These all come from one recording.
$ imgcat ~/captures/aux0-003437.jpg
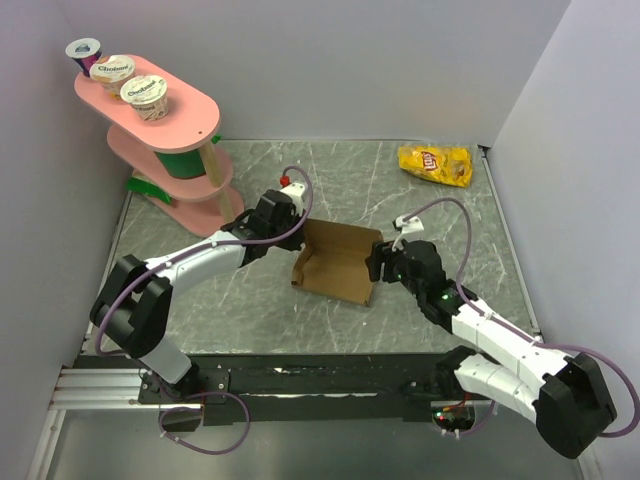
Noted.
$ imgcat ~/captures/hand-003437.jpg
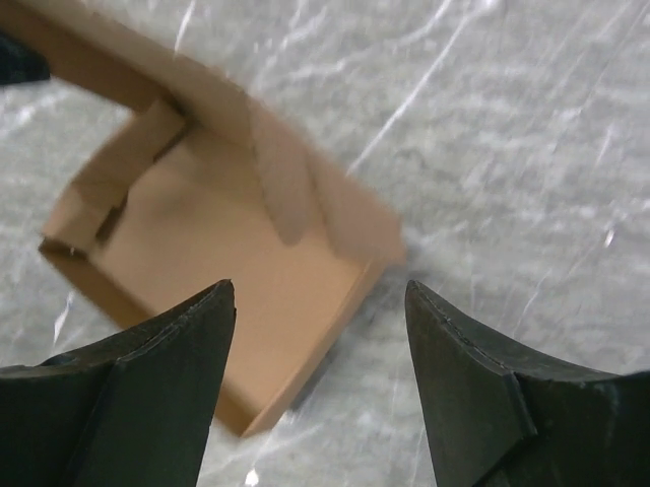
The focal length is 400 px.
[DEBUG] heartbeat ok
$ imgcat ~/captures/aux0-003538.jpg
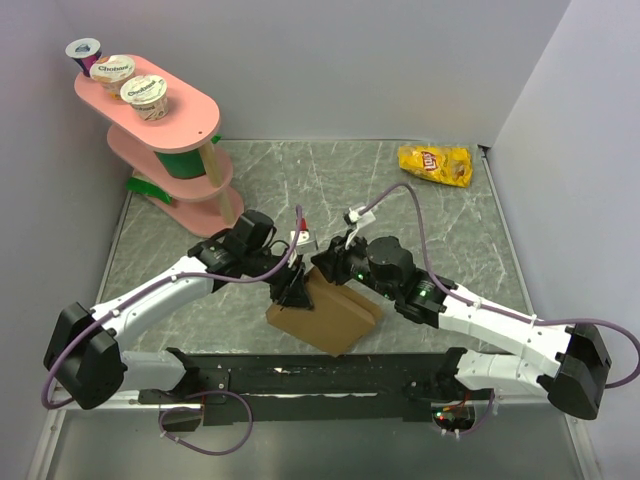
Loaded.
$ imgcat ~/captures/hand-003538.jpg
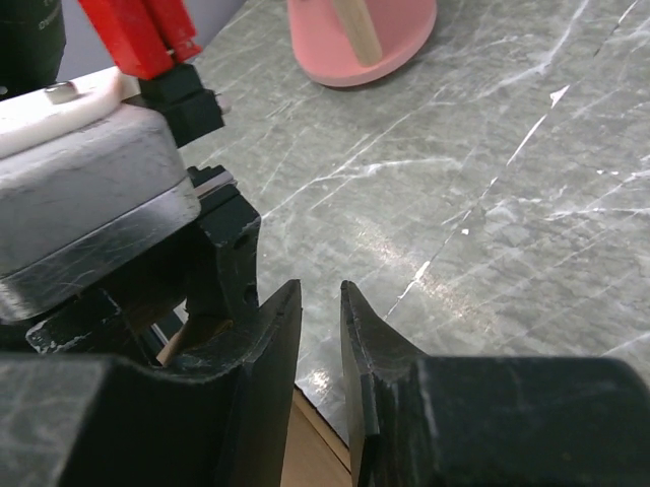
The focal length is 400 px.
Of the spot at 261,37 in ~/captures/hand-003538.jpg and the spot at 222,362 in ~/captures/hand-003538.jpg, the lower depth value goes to the spot at 222,362 in ~/captures/hand-003538.jpg.
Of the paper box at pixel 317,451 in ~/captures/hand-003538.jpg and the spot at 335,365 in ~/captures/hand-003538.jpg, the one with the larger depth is the spot at 335,365 in ~/captures/hand-003538.jpg.
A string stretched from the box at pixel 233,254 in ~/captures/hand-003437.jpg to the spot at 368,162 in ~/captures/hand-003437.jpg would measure 11.1 cm.
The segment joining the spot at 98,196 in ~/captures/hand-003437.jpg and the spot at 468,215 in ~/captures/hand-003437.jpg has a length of 25.4 cm.
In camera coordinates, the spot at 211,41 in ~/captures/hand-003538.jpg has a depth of 63.3 cm.
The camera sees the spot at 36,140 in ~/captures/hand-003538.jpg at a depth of 6.7 cm.
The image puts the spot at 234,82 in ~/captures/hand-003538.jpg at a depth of 56.9 cm.
